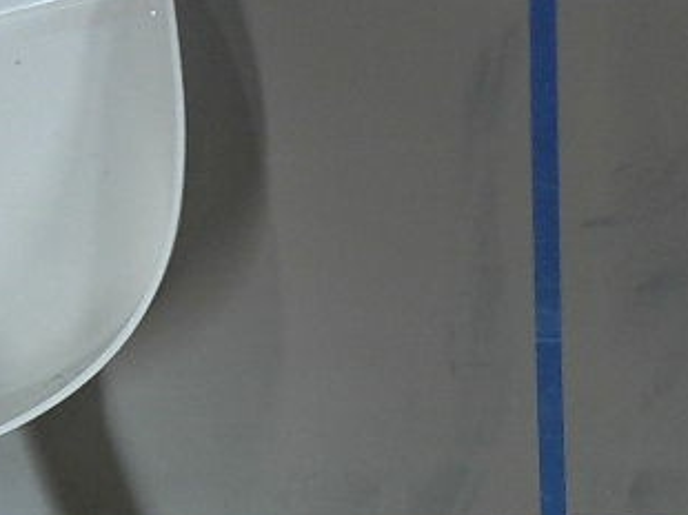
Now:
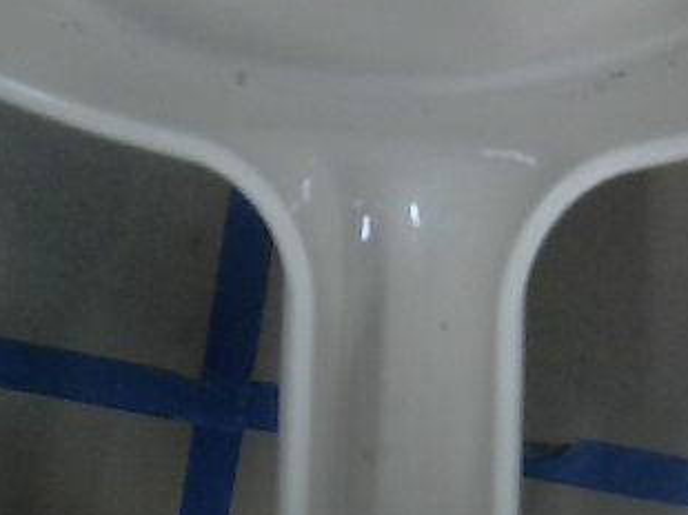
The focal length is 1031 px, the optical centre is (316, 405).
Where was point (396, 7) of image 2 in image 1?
out of view
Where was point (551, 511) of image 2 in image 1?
out of view
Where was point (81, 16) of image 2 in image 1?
out of view
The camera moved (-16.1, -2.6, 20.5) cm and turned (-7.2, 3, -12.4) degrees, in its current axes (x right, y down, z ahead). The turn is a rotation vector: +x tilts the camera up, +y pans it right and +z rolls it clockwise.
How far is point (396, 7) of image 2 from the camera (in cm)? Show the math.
Same point in image 1: out of view, so can't triangulate
Depth by eye ≈ 18.3 cm
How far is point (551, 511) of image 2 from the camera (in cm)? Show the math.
Same point in image 1: out of view, so can't triangulate
Depth by eye ≈ 20.7 cm
